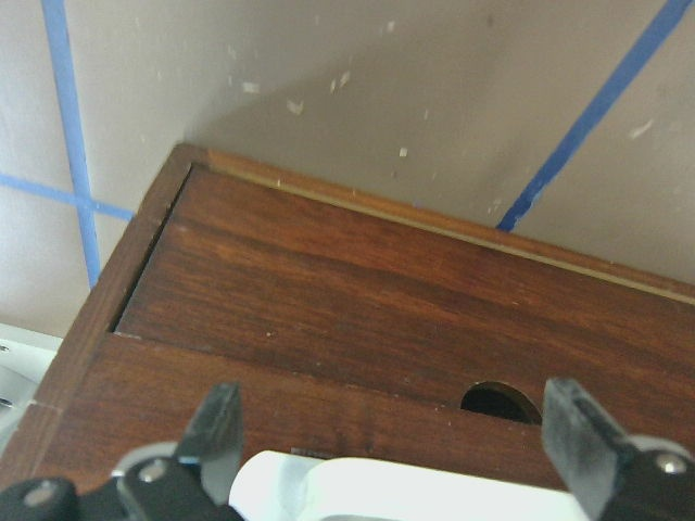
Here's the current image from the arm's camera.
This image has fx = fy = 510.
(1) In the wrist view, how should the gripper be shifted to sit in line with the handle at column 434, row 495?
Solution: Right by 0.6 in; down by 1.7 in
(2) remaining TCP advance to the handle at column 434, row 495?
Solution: 0.2 in
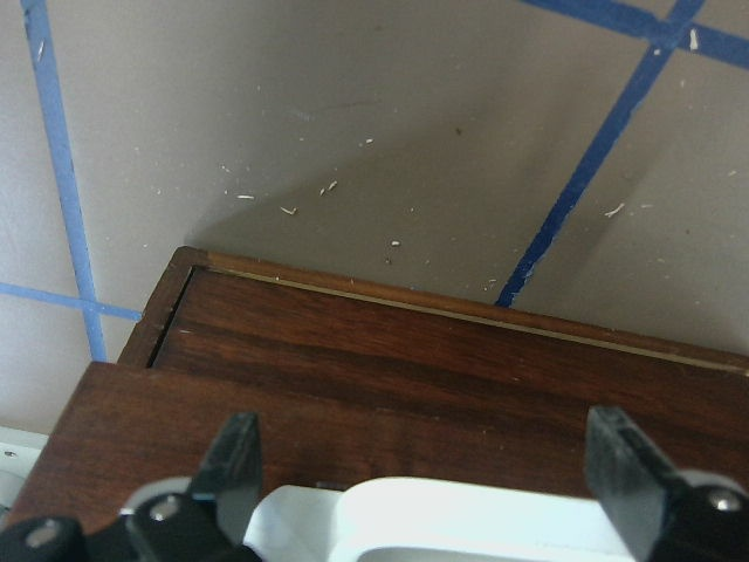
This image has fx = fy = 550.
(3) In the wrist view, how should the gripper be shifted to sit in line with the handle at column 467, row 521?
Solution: Right by 0.7 in; down by 1.9 in
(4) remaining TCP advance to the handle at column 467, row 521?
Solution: 0.7 in
